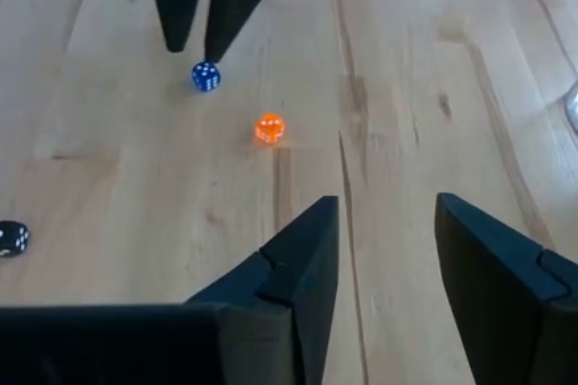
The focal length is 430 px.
Q1. Mirror the photo across its vertical centre line. From the black die @ 5,234, which way is the orange die @ 270,127 now, left or right?
A1. left

Q2. In a horizontally flipped copy of this image, which side of the orange die @ 270,127 would the black die @ 5,234 be on, right or left?
A2. right

